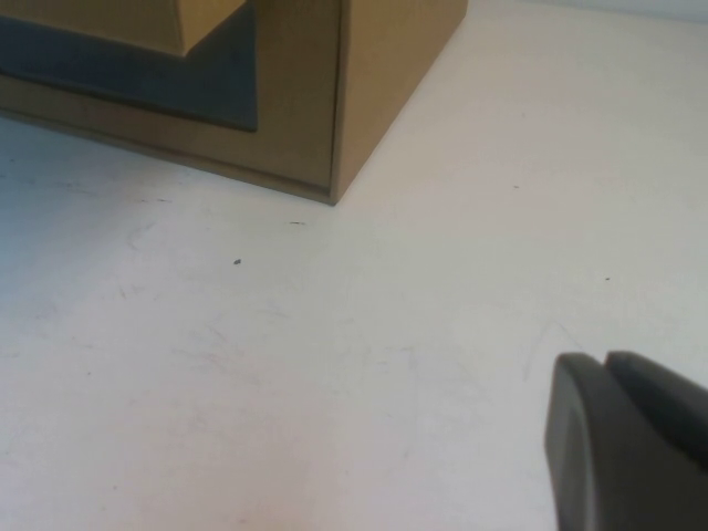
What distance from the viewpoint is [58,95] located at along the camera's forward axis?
41.9cm

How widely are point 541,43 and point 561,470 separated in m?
0.575

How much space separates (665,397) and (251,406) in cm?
20.7

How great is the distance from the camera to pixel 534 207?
408 millimetres

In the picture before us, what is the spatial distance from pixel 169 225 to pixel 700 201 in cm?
32.5

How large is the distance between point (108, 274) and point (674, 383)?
291mm

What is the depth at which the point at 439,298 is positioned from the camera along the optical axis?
13.38 inches

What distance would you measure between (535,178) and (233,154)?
0.193 meters

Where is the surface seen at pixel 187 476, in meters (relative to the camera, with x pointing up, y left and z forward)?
(-0.077, 0.060, 0.254)

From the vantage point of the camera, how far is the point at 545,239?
38.4cm

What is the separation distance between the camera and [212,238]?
36.7 cm

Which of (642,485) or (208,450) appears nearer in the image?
(642,485)

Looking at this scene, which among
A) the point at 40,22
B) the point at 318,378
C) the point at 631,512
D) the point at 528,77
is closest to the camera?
the point at 631,512

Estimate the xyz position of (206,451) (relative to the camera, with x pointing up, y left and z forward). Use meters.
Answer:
(-0.070, 0.054, 0.263)

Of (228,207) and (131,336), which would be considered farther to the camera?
(228,207)

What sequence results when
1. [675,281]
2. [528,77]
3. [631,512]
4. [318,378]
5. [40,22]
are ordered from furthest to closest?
[528,77], [675,281], [318,378], [40,22], [631,512]

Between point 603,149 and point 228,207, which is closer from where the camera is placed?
point 228,207

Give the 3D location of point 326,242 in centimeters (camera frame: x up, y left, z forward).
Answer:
(1.7, 1.0, 36.9)

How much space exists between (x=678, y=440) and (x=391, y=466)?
0.186 m

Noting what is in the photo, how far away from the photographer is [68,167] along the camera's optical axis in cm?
41.1

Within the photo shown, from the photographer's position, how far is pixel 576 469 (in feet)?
0.334

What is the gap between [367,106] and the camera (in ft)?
1.310

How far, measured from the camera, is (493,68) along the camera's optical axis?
0.566 m
